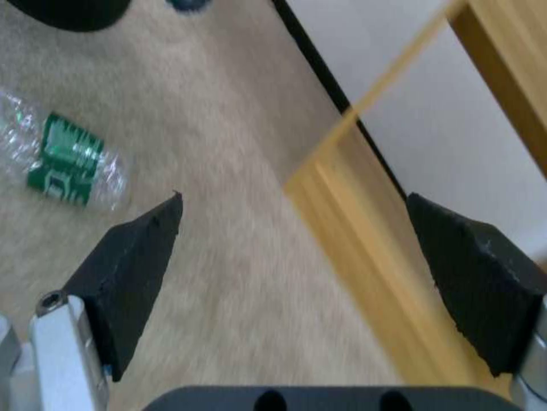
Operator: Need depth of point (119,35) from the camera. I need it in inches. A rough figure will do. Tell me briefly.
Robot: Roughly 18 inches from the viewpoint.
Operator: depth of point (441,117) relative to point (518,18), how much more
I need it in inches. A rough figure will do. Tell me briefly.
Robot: 23 inches more distance.
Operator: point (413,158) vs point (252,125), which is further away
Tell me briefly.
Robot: My answer is point (413,158).
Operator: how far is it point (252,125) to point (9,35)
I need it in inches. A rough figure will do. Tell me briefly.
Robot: I'd say 16 inches.
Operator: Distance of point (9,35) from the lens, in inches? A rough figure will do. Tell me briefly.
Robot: Maybe 14 inches.
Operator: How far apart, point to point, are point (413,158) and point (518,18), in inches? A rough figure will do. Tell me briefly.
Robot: It comes to 27 inches.
